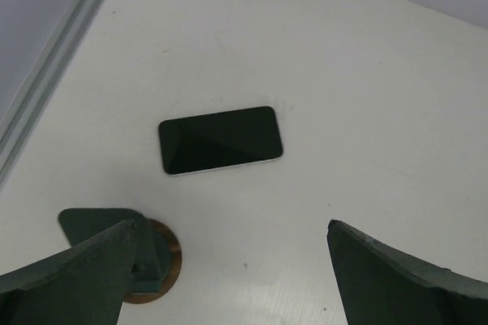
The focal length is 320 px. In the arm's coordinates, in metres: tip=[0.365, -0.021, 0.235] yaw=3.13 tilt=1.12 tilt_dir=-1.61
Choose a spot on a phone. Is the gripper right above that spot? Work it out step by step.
Phone: pixel (219, 140)
Going straight down, the gripper lands at: (221, 249)
Gap right in the picture ≈ -0.004 m
Gap up in the picture ≈ 0.128 m
Picture right, in the arm's axes = (cos(yaw), sin(yaw)) = (cos(3.13), sin(3.13)) = (-1.000, 0.012)
Picture up, in the arm's axes = (-sin(yaw), cos(yaw)) = (-0.012, -1.000)
Move = gap right · picture right + gap up · picture up = -0.004 · (-1.000, 0.012) + 0.128 · (-0.012, -1.000) = (0.002, -0.128) m
Target = tip + move = (0.365, -0.021) + (0.002, -0.128) = (0.367, -0.149) m
Distance to move = √(0.002² + (-0.128)²) = 0.128 m
Lined up (within 0.02 m)? 0.128 ≥ 0.02, so no
